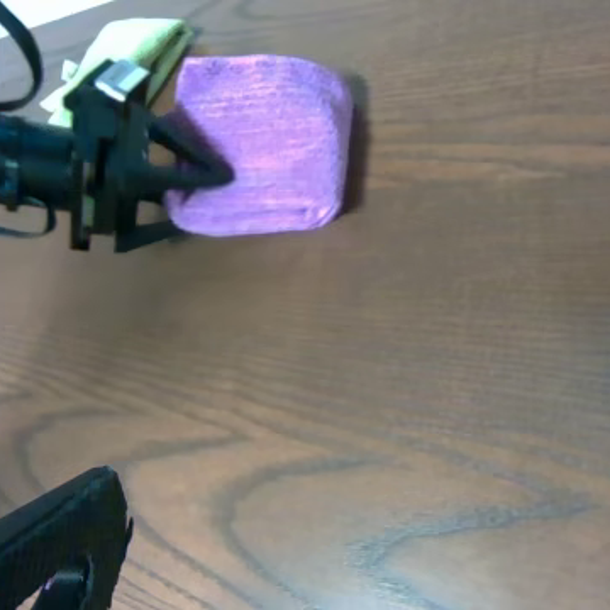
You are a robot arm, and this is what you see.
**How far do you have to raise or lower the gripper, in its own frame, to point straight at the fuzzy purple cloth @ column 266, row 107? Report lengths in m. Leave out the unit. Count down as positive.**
-0.037

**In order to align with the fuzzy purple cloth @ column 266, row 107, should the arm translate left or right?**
left

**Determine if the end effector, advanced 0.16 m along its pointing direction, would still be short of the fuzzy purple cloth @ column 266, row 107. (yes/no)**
yes

